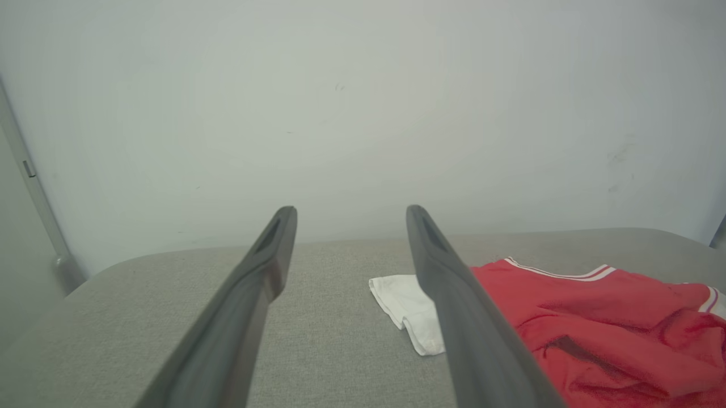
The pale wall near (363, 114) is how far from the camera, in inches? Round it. 23
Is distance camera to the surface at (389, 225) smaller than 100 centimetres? yes
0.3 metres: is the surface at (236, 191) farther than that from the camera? yes
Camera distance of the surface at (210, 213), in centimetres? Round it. 62
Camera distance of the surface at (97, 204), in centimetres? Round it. 58
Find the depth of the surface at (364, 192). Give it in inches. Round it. 25
